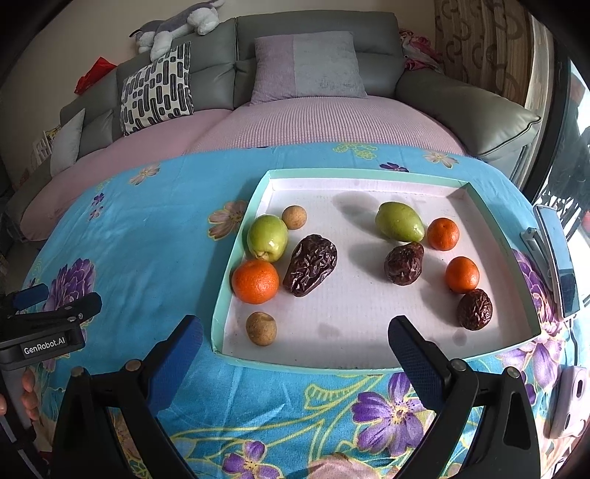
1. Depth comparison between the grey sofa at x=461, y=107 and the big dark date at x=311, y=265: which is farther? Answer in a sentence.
When the grey sofa at x=461, y=107 and the big dark date at x=311, y=265 are compared by camera distance, the farther is the grey sofa.
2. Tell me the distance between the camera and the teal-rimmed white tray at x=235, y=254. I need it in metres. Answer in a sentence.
Seen from the camera, the teal-rimmed white tray at x=235, y=254 lies at a depth of 0.201m.
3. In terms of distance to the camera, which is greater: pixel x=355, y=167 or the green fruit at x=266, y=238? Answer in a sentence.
As for pixel x=355, y=167 and the green fruit at x=266, y=238, the farther away is pixel x=355, y=167.
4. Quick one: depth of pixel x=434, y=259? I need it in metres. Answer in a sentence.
Seen from the camera, pixel x=434, y=259 lies at a depth of 0.203m.
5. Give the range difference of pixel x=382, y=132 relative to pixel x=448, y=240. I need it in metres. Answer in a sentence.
Depth-wise, pixel x=382, y=132 exceeds pixel x=448, y=240 by 0.242m.
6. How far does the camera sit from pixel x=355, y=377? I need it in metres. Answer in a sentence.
From where the picture was taken, pixel x=355, y=377 is about 0.148m away.
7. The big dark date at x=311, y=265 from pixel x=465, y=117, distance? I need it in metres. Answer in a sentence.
Measured in 3D, the distance from the big dark date at x=311, y=265 to pixel x=465, y=117 is 0.630m.
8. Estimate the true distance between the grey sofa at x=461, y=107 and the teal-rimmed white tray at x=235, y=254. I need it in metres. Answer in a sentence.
The grey sofa at x=461, y=107 and the teal-rimmed white tray at x=235, y=254 sit about 0.709m from each other.
